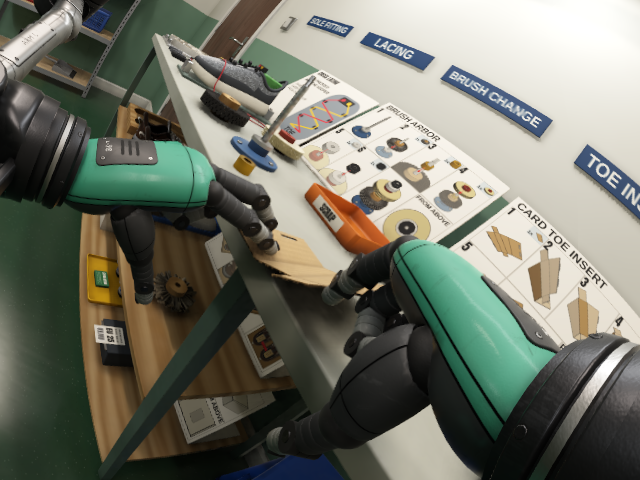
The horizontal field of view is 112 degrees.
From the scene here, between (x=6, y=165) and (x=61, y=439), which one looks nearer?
(x=6, y=165)

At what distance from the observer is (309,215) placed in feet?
1.518

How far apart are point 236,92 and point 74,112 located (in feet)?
6.351

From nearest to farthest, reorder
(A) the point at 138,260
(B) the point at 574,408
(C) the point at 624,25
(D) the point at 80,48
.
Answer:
(B) the point at 574,408 < (A) the point at 138,260 < (C) the point at 624,25 < (D) the point at 80,48

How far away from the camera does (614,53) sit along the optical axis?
1.601 ft

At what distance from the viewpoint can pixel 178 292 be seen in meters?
0.605

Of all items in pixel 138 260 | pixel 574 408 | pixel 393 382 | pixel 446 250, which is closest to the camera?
pixel 574 408

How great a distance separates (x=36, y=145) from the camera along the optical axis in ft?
0.396

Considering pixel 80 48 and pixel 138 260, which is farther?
pixel 80 48

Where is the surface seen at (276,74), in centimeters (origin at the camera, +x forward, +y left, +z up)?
(134.5, 19.6, 74.6)

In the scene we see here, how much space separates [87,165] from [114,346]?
0.819 metres

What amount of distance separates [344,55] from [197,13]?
7.486ft

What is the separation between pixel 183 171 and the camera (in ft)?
0.621

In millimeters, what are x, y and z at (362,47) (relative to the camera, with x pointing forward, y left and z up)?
(1040, -153, 694)

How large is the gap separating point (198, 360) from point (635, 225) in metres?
0.803

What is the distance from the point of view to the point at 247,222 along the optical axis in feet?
0.769

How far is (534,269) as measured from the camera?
1.627 feet

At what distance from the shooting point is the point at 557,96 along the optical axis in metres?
0.590

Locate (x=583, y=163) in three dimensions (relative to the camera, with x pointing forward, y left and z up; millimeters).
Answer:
(533, -564, 164)

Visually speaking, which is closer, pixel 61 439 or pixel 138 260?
pixel 138 260

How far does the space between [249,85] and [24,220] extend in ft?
3.534

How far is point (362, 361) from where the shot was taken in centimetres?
10.0

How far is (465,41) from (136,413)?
119.0 centimetres
